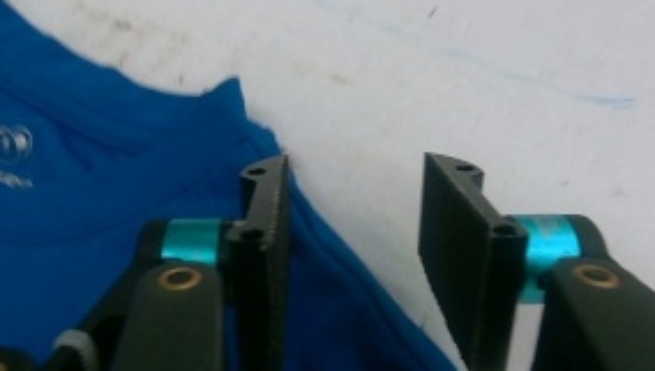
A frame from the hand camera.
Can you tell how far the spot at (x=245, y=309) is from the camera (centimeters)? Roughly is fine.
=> about 8 cm
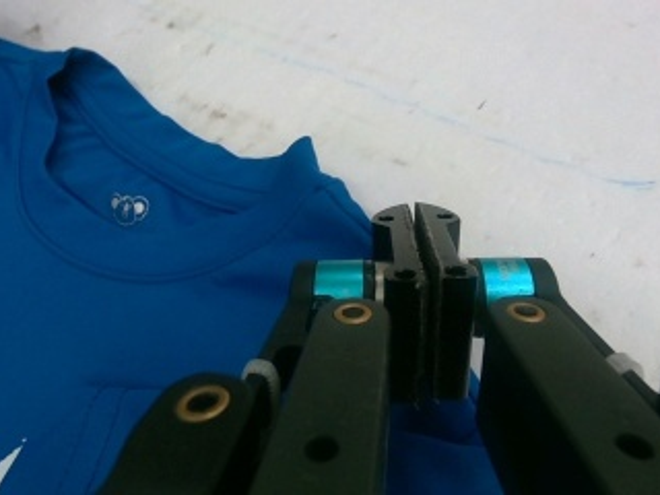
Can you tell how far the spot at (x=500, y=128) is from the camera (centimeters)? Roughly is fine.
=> about 15 cm
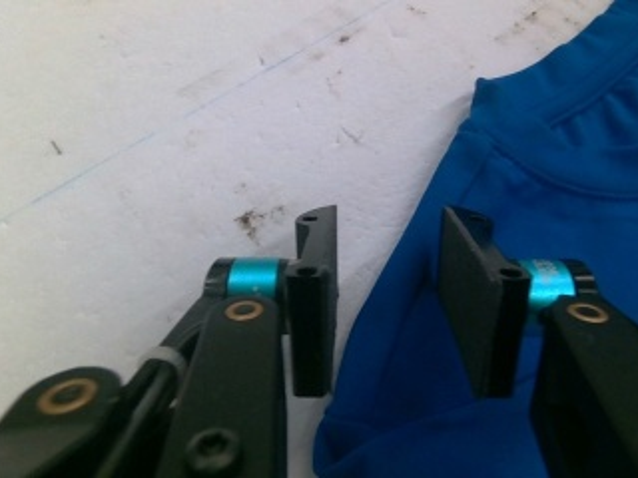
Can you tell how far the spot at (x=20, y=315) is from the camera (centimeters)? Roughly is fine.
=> about 11 cm
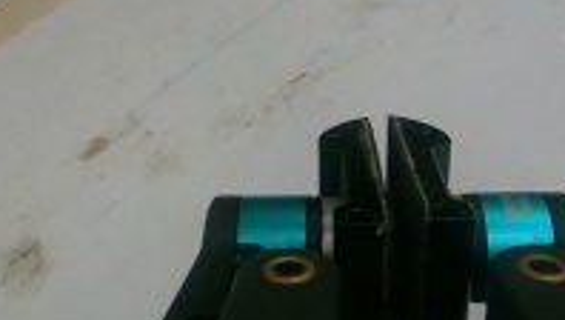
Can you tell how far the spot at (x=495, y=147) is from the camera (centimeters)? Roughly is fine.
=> about 24 cm
